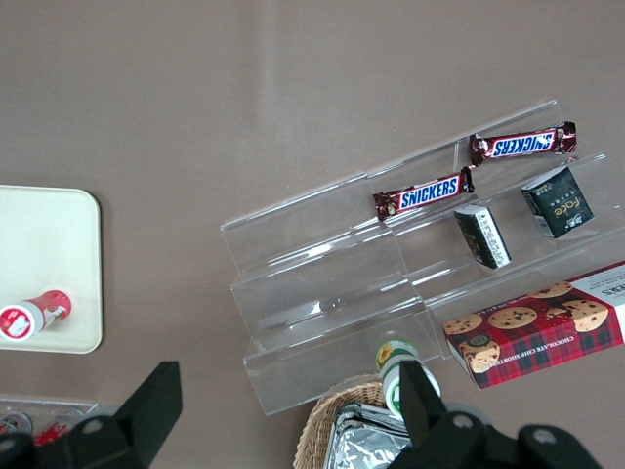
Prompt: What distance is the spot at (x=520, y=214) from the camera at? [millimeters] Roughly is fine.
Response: 566

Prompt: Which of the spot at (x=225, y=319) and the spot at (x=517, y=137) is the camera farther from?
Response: spot at (x=225, y=319)

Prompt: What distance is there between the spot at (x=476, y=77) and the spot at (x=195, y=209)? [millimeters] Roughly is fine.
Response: 444

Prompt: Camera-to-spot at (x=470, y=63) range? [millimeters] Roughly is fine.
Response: 547

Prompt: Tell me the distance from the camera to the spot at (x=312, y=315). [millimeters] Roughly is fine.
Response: 577

